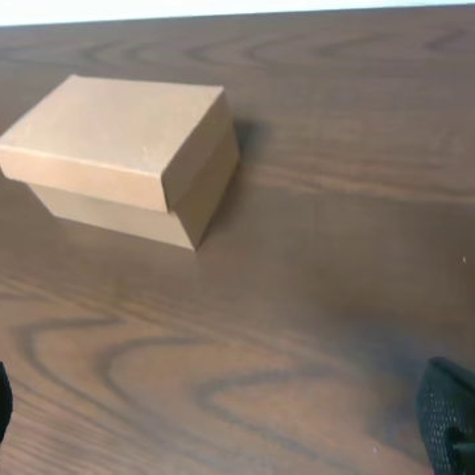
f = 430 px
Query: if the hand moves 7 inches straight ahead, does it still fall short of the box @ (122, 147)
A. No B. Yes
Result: B
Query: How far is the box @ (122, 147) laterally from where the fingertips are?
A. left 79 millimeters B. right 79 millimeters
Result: A
